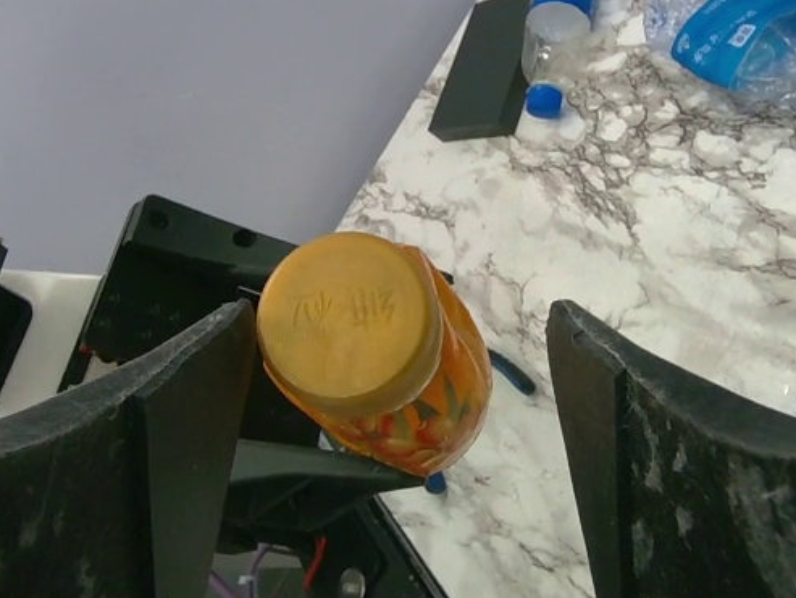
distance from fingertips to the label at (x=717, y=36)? roughly 37.3 cm
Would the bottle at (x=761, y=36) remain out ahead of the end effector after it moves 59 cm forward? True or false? false
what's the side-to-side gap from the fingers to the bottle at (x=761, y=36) right: 21.9 cm
